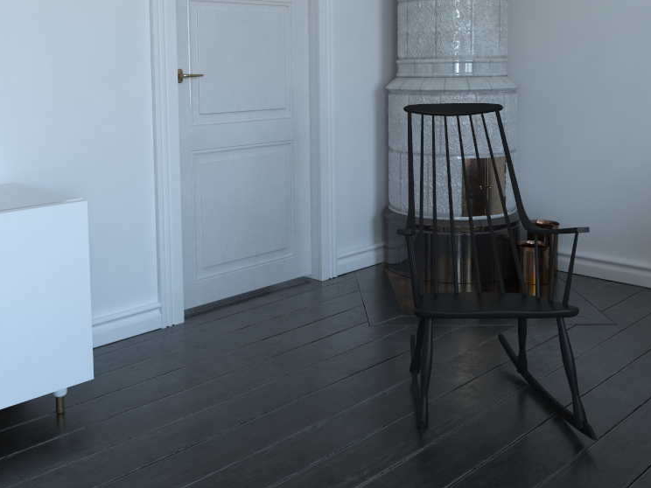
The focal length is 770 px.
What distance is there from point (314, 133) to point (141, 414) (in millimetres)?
1912

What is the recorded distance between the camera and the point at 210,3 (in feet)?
11.5

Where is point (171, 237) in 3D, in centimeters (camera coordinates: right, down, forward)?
(-69, -3, 345)

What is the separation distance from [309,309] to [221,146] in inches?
34.9

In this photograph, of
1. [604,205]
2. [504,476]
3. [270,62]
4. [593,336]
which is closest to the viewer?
[504,476]

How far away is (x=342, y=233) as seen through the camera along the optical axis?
14.3ft

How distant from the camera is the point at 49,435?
2.53 metres

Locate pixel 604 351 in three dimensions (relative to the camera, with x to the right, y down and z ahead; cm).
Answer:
(112, 42, 328)

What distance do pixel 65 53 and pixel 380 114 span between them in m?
2.02

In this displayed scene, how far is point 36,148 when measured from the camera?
2930 millimetres

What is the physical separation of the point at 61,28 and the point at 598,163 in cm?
283

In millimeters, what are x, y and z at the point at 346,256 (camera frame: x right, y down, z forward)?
(118, 66, 4381)

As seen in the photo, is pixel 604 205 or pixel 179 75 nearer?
pixel 179 75

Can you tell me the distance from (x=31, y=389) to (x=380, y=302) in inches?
72.8

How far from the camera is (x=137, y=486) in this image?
7.37 feet

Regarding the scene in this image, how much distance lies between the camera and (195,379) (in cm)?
296

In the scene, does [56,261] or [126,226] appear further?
[126,226]

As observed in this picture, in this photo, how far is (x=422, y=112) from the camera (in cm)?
307

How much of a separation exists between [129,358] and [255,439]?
87 centimetres

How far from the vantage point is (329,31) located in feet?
13.1

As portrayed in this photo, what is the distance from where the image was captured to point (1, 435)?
8.26ft

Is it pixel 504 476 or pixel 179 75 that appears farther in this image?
pixel 179 75

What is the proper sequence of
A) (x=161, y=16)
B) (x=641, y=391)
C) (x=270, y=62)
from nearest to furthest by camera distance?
(x=641, y=391) → (x=161, y=16) → (x=270, y=62)
